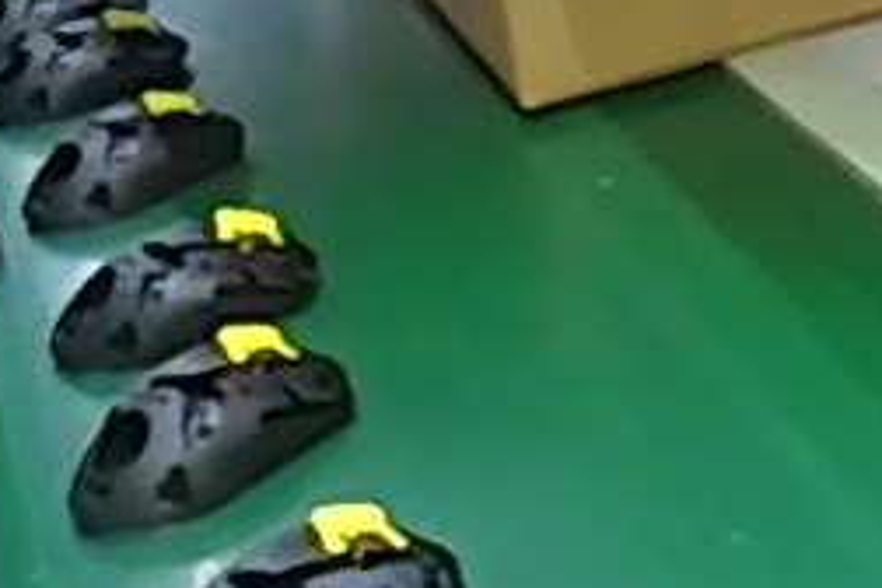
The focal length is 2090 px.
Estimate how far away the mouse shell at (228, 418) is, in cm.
81.3
